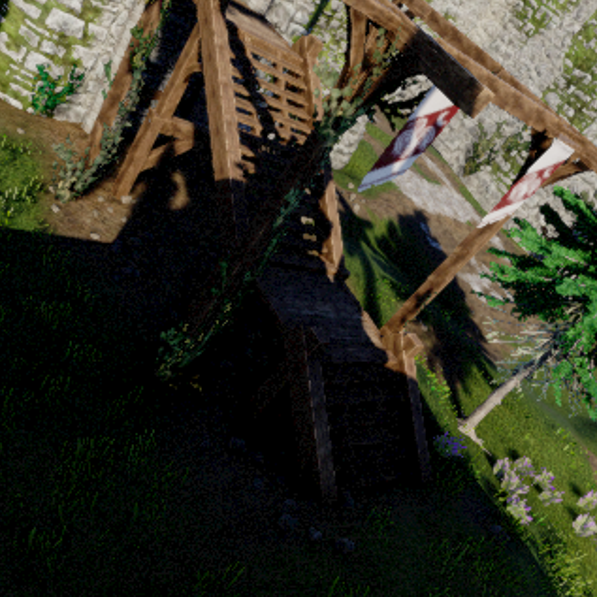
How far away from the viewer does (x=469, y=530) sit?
1159 centimetres

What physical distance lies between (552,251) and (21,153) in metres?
13.1

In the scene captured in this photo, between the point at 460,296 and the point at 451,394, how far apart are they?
27.6ft

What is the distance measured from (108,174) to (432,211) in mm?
17567

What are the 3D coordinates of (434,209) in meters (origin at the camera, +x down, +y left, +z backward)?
(-4.21, -6.53, -30.10)

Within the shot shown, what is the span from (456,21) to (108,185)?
96.3ft

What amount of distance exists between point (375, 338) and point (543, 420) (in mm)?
8584

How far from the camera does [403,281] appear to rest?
73.3 feet

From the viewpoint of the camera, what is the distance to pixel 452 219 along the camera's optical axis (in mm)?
30979

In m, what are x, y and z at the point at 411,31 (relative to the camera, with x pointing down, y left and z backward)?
(-3.37, -1.41, -8.00)

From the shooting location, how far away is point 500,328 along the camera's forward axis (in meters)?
25.2

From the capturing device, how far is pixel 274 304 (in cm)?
1191

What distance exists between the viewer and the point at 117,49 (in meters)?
16.3

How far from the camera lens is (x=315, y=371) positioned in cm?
1085

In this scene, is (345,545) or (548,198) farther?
(548,198)

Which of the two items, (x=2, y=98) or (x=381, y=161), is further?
(x=2, y=98)

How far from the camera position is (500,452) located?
655 inches

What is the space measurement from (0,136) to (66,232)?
11.7 ft

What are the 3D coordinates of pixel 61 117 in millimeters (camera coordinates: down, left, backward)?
(-5116, 6828, -17330)

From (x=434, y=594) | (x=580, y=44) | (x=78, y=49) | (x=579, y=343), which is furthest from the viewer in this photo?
(x=580, y=44)

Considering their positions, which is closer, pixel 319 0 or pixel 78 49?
pixel 78 49

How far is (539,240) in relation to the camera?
1413 centimetres

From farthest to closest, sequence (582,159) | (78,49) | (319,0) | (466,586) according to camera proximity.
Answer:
(319,0), (78,49), (582,159), (466,586)
